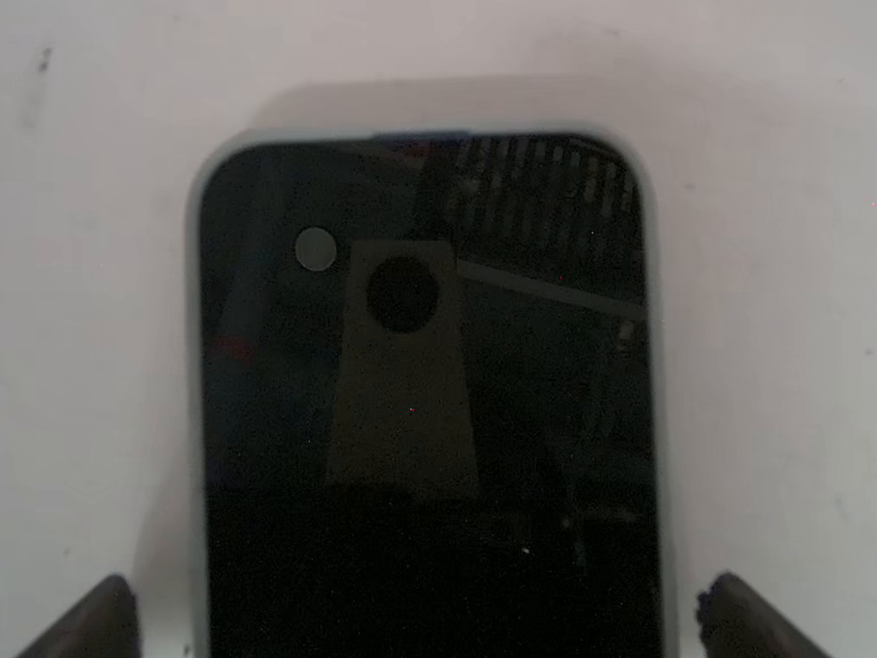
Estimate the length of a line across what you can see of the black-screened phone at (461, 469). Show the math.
Real span ≈ 7.0 cm
Endpoints: (200, 475), (657, 465)
Span in the image = √((657 − 200)² + (475 − 465)²) = 457 px
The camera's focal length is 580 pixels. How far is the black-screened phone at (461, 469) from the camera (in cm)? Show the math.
Depth = focal length × real span / span in the image = 580 × 7.0 / 457 = 8.9 cm
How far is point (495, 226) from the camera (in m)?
0.090
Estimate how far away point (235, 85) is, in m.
0.099
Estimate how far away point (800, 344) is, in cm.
10.3
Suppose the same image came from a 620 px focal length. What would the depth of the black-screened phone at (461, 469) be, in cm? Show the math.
Depth = focal length × real span / span in the image = 620 × 7.0 / 457 = 9.5 cm
